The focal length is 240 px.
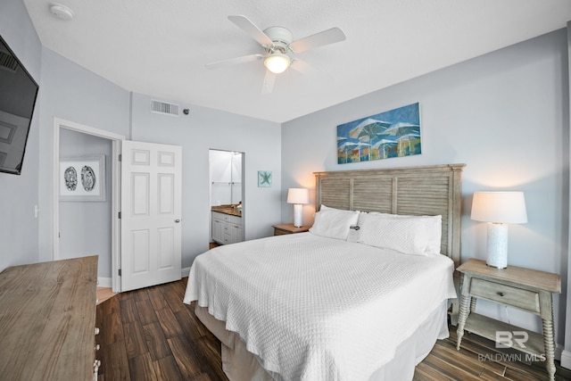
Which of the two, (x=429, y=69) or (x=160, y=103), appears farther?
(x=160, y=103)

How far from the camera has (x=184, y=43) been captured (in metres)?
2.18

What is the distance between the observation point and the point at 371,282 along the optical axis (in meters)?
1.69

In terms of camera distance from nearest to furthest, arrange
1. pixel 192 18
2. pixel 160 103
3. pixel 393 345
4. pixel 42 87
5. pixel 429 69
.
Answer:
pixel 393 345, pixel 192 18, pixel 42 87, pixel 429 69, pixel 160 103

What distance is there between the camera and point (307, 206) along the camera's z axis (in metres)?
4.37

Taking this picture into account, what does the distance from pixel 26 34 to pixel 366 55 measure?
110 inches

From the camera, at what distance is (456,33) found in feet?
6.70

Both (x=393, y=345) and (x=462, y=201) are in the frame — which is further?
(x=462, y=201)

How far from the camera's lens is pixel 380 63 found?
254cm

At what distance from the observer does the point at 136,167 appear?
10.7 ft

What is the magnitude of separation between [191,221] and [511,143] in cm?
406

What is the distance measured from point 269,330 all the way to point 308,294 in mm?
310

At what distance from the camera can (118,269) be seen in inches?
126

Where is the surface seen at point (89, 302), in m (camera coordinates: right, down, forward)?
(-0.98, 0.56, 1.20)

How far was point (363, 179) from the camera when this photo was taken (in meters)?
3.39

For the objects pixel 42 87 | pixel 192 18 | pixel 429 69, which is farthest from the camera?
pixel 429 69

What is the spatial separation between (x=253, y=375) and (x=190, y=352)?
2.64ft

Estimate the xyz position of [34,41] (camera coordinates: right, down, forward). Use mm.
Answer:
(-2060, -1222, 1976)

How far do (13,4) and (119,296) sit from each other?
3.02 metres

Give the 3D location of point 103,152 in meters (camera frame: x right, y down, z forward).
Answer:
(-2.59, -0.55, 3.42)

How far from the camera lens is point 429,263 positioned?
2.13 metres

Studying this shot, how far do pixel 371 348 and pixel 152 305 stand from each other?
262 cm

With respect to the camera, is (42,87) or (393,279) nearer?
(393,279)
